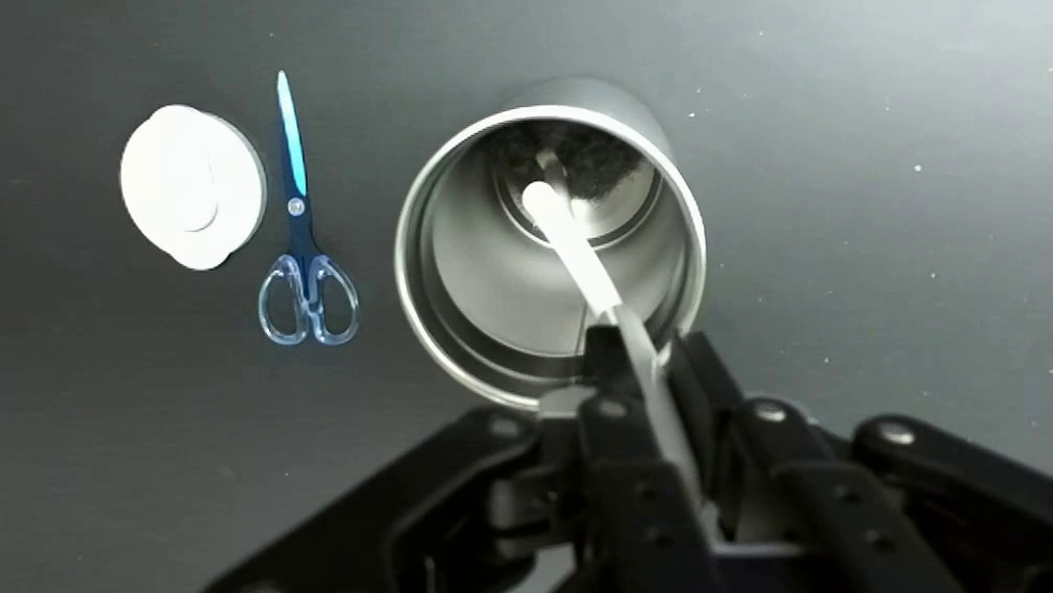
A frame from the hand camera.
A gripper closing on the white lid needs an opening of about 9 cm.
